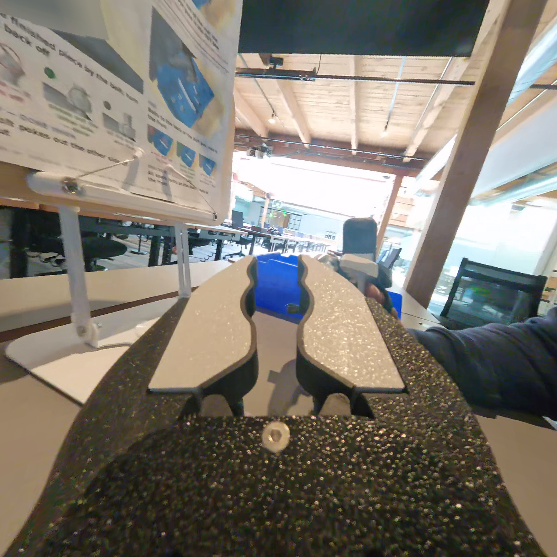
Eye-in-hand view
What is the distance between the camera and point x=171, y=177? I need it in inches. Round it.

11

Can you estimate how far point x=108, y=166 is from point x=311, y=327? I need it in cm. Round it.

25

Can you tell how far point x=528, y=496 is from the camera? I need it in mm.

192

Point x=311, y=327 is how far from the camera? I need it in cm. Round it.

8

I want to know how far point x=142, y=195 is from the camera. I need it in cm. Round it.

26

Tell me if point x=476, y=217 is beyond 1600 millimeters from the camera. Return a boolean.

True

